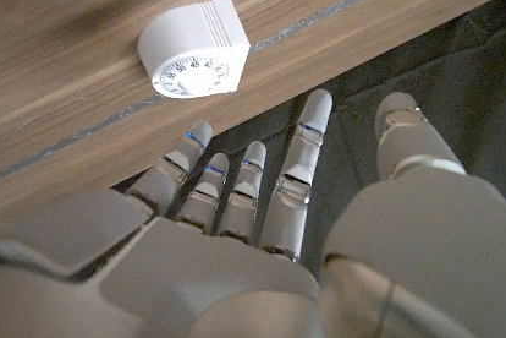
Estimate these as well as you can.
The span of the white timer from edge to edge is 3.6 inches.
